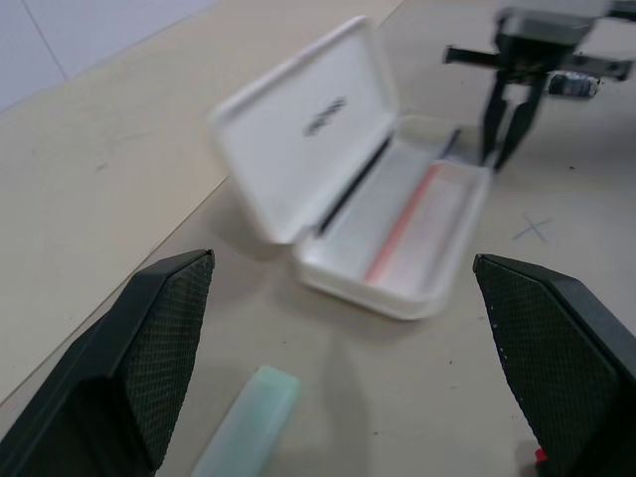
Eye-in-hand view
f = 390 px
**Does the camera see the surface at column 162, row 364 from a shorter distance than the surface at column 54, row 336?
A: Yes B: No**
A

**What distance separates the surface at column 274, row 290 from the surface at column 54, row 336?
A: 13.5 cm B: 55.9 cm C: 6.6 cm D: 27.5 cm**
A

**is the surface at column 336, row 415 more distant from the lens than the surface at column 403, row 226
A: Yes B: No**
B

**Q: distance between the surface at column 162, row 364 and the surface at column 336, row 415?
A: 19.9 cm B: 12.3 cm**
B

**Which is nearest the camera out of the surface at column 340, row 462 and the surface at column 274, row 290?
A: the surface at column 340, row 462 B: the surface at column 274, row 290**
A

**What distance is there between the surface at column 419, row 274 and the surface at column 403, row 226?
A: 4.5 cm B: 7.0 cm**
A

